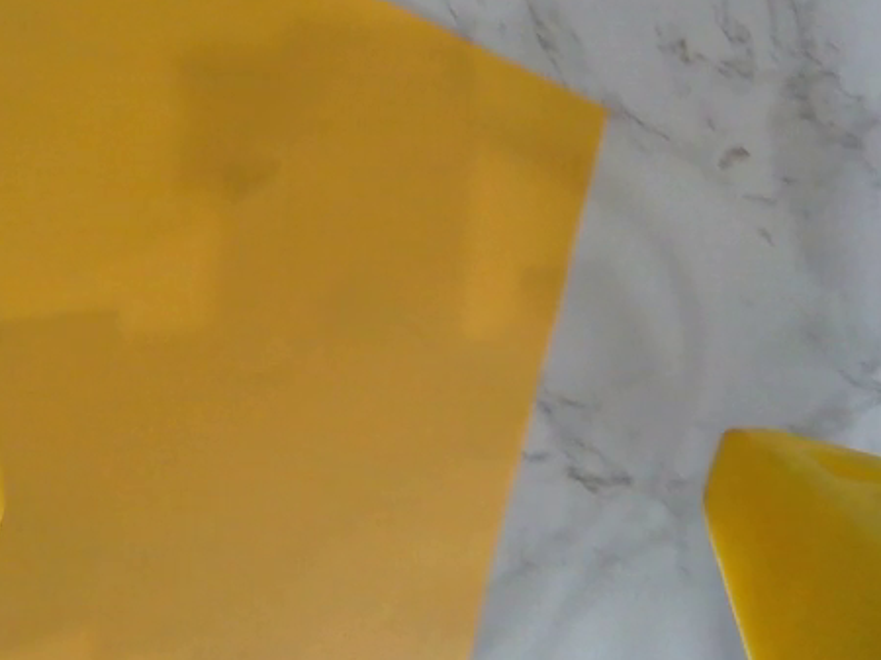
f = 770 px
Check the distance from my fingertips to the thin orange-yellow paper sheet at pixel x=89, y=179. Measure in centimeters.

7.8 centimetres

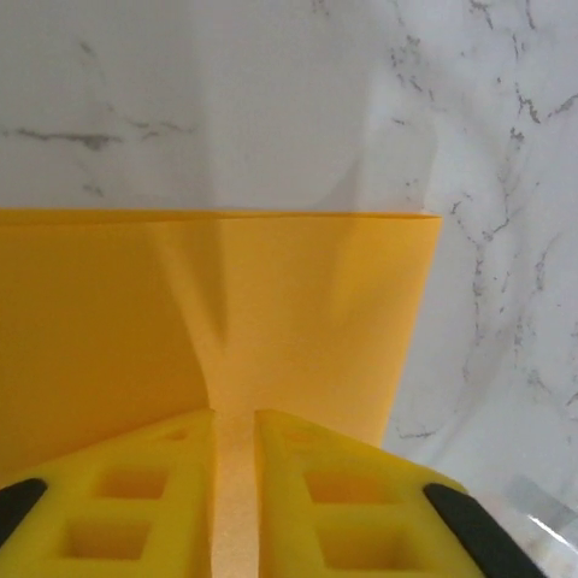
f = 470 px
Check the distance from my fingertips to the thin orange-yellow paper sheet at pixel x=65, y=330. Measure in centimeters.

4.3 centimetres

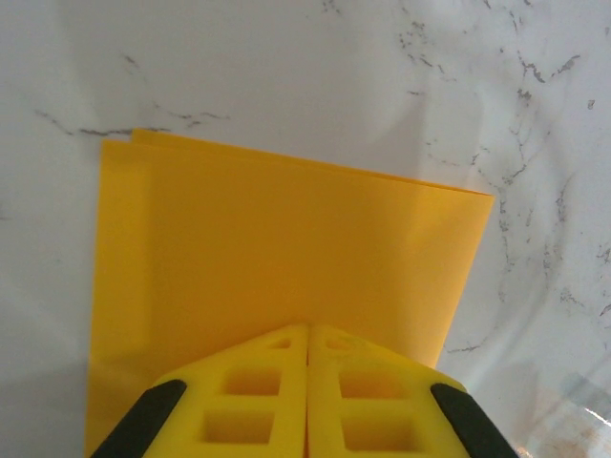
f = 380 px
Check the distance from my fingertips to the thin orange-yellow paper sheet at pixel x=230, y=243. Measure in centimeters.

3.8 centimetres

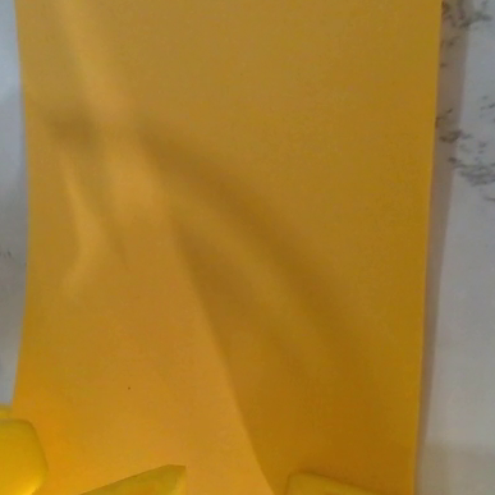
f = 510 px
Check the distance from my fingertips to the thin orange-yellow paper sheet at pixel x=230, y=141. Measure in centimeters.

6.3 centimetres

